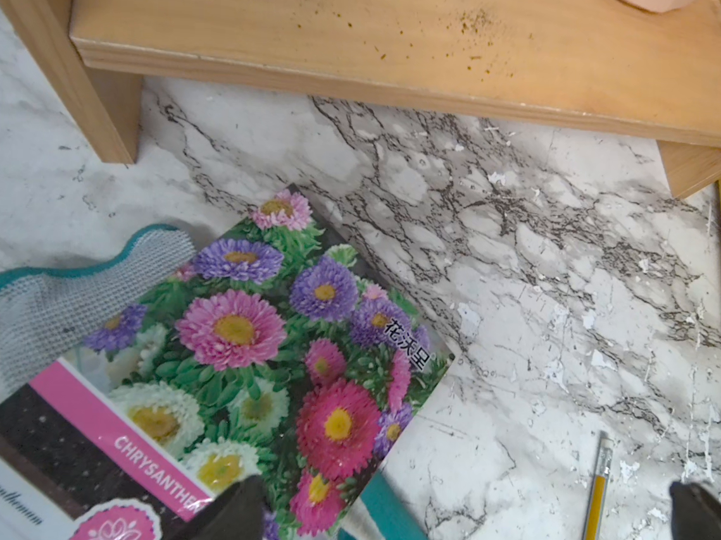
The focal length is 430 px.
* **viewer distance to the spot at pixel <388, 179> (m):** 0.241
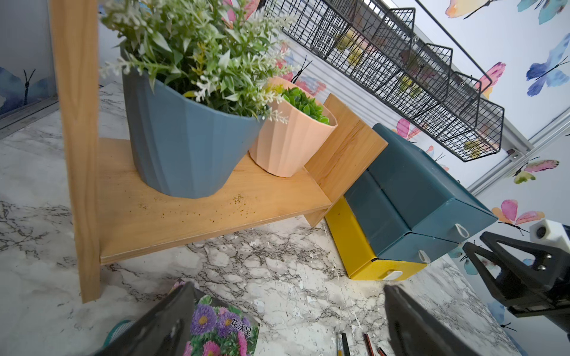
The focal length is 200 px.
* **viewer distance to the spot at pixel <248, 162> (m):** 0.348
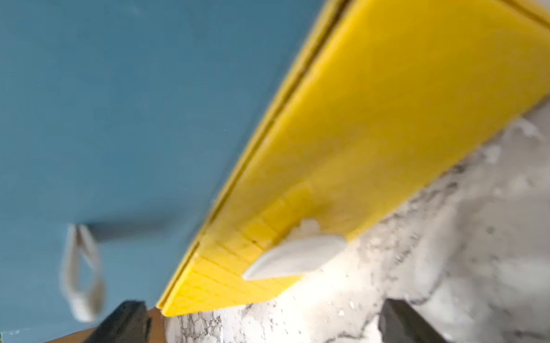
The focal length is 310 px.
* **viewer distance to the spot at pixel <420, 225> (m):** 0.123
